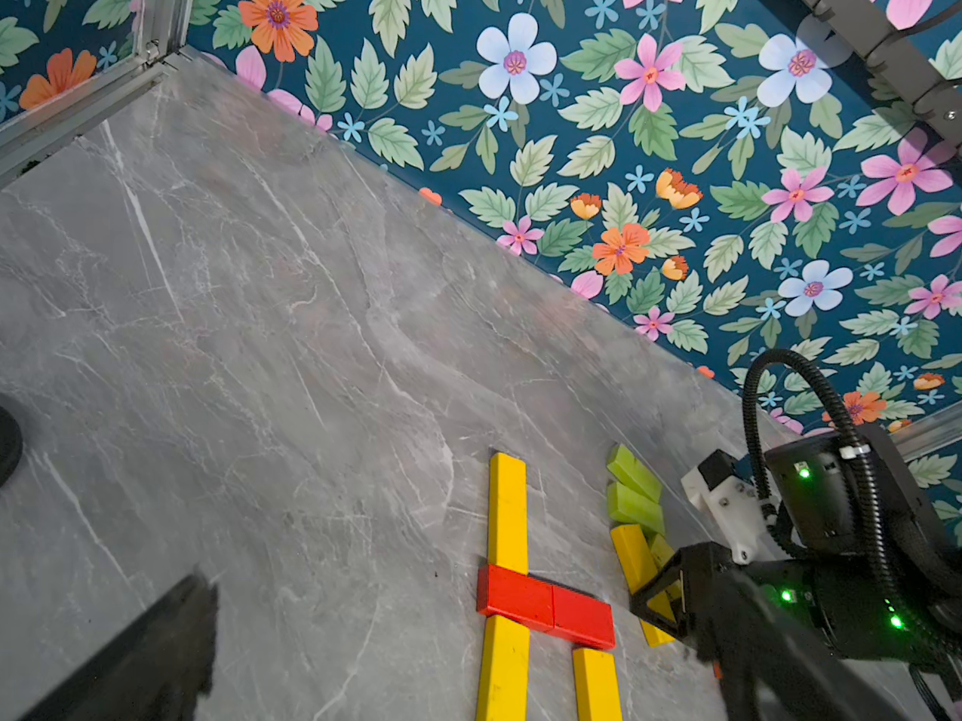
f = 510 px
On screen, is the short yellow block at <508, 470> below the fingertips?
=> no
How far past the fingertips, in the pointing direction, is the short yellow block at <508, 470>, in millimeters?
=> 266 millimeters
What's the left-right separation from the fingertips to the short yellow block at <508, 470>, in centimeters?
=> right 3.0 centimeters
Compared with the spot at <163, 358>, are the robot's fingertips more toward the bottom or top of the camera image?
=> bottom
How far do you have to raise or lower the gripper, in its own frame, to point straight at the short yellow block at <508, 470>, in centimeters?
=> down 21.9 centimeters
